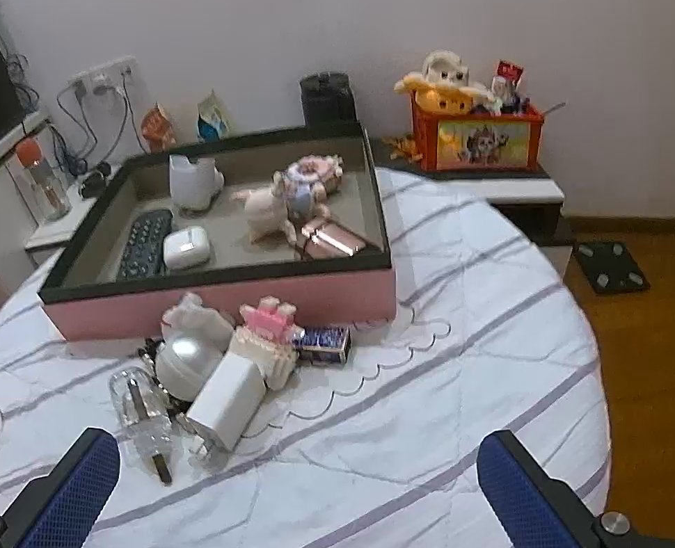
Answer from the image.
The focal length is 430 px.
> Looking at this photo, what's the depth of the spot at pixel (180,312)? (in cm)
Approximately 27.0 cm.
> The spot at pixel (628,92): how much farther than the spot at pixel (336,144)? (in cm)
It's 63.9 cm farther away.
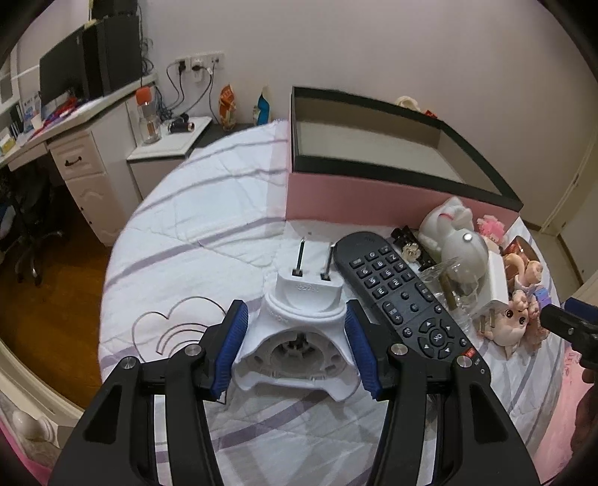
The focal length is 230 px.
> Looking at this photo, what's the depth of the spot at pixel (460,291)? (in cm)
Approximately 14.0 cm.
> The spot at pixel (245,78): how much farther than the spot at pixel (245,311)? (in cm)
It's 75.1 cm farther away.
